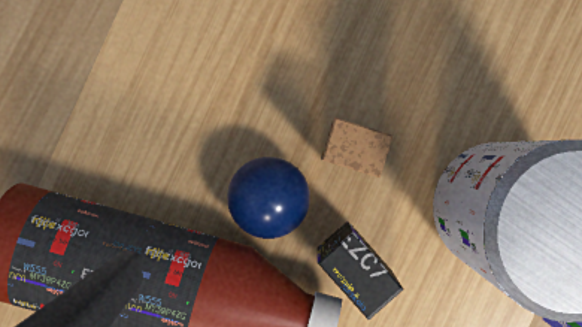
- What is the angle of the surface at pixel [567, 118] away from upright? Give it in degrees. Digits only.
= 90
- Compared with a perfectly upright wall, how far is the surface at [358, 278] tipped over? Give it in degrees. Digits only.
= 90
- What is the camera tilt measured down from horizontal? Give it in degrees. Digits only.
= 88
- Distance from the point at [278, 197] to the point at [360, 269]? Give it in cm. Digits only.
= 5.0
